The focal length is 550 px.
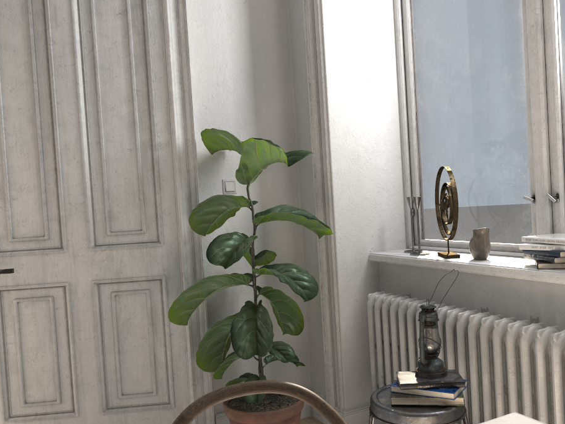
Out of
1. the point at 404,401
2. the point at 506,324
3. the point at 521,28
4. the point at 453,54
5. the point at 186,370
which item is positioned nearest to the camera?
the point at 404,401

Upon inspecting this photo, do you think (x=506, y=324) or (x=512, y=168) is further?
(x=512, y=168)

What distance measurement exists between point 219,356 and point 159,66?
4.96 ft

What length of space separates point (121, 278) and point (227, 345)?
2.15 ft

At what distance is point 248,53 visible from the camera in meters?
3.05

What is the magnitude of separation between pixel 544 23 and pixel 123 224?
2171 millimetres

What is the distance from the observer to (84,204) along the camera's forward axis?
285 centimetres

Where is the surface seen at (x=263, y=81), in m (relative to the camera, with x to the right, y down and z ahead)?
(-0.11, -0.73, 3.09)

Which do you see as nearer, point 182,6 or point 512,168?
point 512,168

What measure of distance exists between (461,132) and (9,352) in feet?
8.37

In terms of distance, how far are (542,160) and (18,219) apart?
8.22 feet

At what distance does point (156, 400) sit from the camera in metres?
2.91

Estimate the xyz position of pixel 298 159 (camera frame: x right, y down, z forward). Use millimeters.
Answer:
(66, -222, 2333)

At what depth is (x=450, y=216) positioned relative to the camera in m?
2.47

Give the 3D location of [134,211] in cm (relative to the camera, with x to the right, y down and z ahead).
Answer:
(-77, 0, 289)

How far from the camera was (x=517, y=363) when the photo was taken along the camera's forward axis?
201 centimetres

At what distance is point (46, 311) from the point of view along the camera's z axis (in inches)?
113

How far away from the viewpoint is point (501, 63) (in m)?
2.46

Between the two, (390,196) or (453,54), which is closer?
(453,54)

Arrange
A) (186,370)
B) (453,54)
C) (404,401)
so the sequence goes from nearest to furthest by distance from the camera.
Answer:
(404,401) < (453,54) < (186,370)

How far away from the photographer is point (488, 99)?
2.54m

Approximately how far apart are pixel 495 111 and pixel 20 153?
7.69 feet

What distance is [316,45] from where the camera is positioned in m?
2.90
